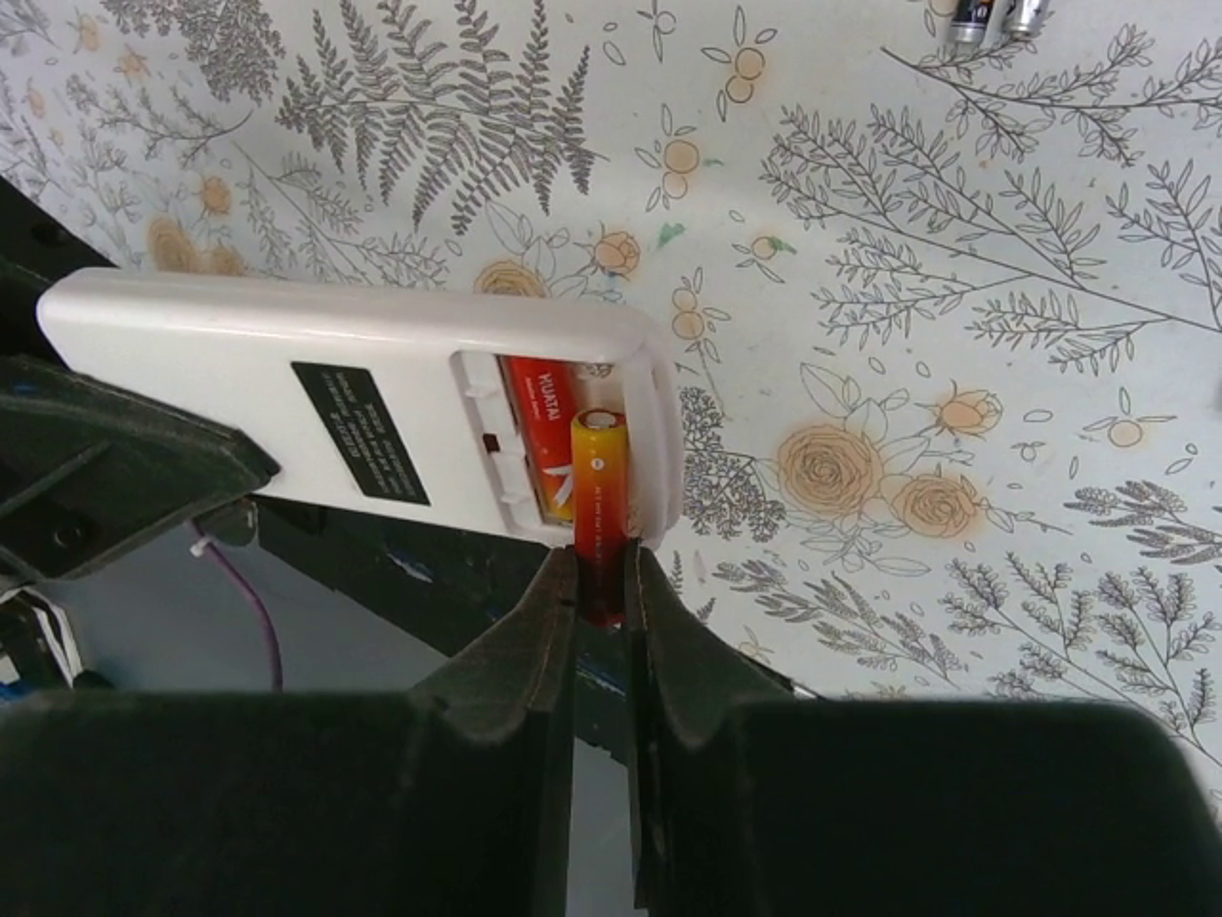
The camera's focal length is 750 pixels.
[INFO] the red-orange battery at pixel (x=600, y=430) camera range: 13 centimeters.
